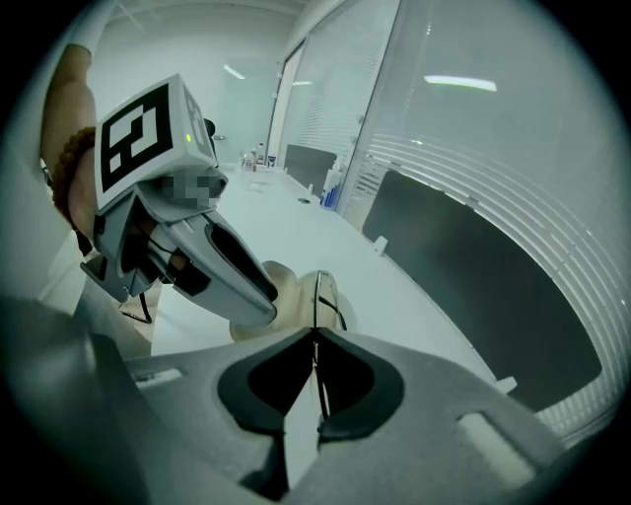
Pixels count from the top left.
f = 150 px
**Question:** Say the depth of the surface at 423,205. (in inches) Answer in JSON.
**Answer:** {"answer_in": 13.2}

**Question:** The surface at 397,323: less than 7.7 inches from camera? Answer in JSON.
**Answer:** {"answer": false}

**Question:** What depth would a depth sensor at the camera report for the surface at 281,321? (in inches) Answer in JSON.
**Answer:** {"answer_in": 8.7}

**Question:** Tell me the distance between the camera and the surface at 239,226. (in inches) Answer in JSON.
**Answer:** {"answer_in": 16.8}

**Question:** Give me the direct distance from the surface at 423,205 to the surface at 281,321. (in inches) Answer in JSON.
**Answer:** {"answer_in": 16.8}

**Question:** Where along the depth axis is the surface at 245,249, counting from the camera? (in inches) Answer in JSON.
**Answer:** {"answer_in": 5.5}

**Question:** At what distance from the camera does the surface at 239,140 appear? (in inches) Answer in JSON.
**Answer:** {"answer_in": 75.8}

